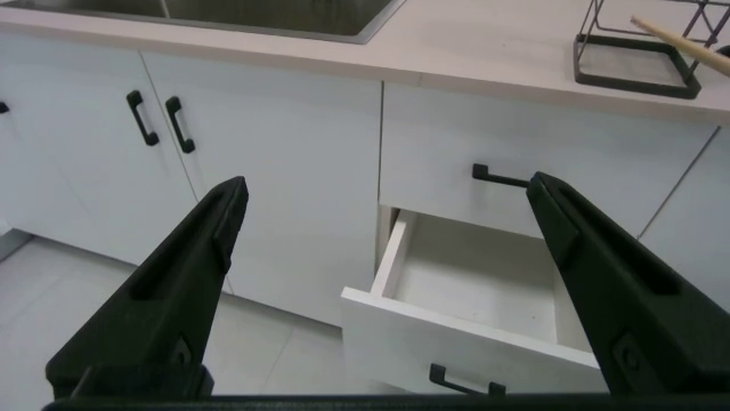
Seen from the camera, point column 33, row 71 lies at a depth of 67.1 centimetres.
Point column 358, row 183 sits 61.1 centimetres from the camera.
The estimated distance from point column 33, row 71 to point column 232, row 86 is 41.4 centimetres.
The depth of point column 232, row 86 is 55.8 centimetres.
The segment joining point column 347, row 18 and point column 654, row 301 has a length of 90.7 centimetres.
